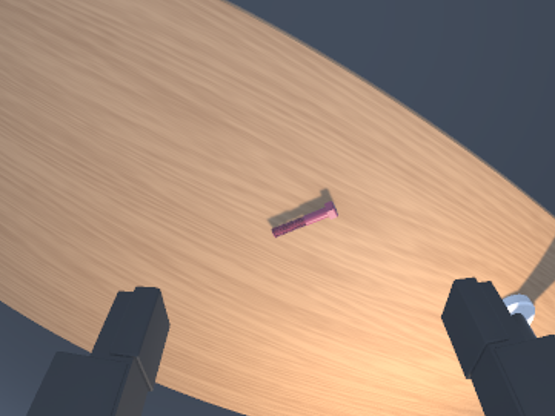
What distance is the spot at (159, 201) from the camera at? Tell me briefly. Around 17.0 in.
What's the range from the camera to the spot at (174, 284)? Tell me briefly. It's 19.4 in away.
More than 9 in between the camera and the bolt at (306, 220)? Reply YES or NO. YES.
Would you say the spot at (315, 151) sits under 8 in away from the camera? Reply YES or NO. NO.
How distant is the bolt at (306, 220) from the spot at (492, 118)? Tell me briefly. Close to 37.1 in.
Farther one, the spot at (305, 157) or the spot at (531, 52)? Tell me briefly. the spot at (531, 52)
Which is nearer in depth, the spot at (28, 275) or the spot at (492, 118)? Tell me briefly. That's the spot at (28, 275).
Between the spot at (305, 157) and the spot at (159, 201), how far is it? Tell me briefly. Best guess: 6.9 in.
